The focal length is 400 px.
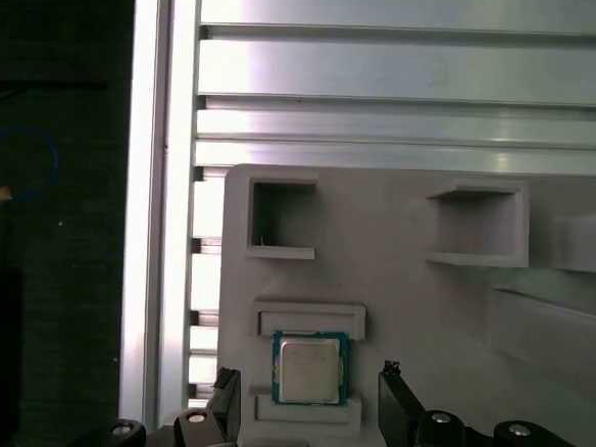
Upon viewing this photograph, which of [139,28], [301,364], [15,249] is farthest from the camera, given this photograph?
[15,249]

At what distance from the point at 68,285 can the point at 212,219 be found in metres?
1.007

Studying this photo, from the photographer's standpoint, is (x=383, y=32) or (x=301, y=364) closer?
(x=301, y=364)

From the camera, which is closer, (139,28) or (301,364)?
(301,364)

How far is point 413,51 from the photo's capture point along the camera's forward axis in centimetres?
22.5

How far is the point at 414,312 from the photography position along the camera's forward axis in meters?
0.215

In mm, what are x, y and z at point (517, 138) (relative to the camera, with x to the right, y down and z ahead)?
(122, -47, 225)

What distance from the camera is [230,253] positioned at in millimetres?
215

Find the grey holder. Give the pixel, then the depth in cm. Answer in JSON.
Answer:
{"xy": [409, 301], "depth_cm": 21.5}

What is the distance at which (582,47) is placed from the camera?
0.227 m

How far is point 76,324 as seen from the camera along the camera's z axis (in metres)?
1.038

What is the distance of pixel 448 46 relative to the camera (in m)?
0.226

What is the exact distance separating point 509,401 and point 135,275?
21.2 centimetres

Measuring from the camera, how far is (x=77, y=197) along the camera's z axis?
1.053m

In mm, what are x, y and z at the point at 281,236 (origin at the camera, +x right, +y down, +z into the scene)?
(-9, 7, 215)

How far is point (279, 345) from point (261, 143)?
10.8cm

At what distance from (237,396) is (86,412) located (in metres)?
1.131

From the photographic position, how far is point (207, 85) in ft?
0.732
